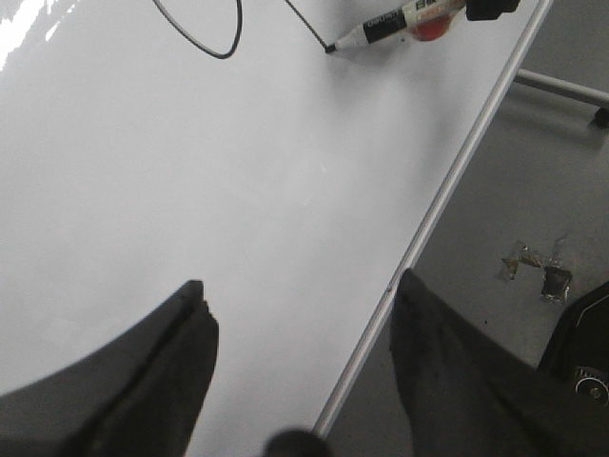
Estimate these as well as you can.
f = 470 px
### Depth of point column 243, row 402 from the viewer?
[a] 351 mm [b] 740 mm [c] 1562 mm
a

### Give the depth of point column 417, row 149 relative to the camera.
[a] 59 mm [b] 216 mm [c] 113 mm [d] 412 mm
d

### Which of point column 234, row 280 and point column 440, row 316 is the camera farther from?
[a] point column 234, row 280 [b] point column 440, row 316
a

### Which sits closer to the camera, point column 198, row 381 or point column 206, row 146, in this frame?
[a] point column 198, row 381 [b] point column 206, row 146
a

